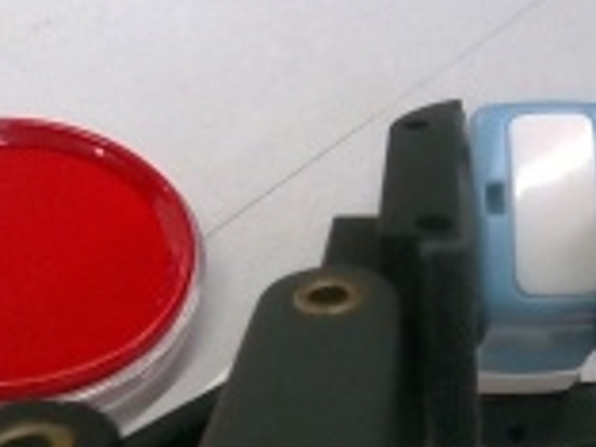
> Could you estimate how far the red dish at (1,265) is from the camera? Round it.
around 19 centimetres
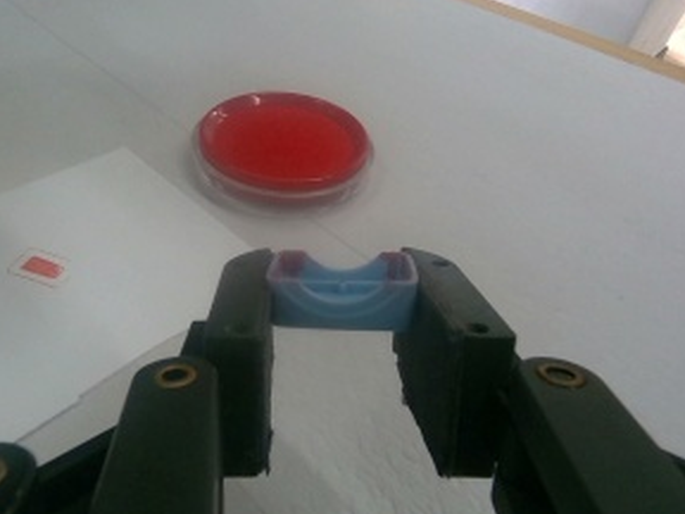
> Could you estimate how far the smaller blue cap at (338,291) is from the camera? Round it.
around 8 centimetres
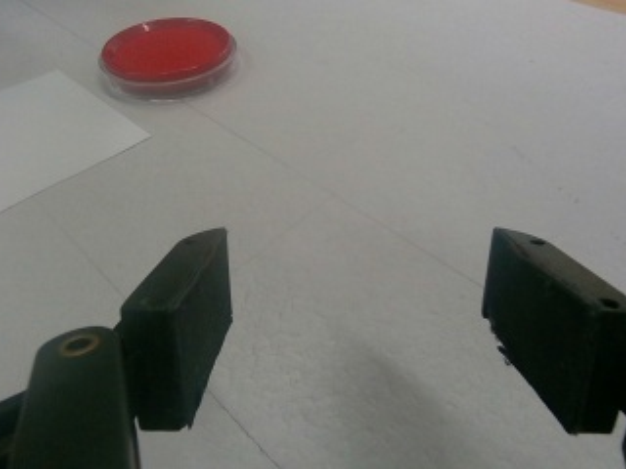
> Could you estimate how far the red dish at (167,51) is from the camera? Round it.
around 25 centimetres
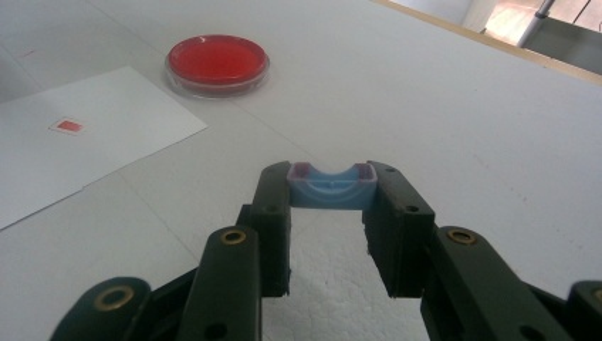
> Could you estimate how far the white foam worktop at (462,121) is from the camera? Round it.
around 24 centimetres
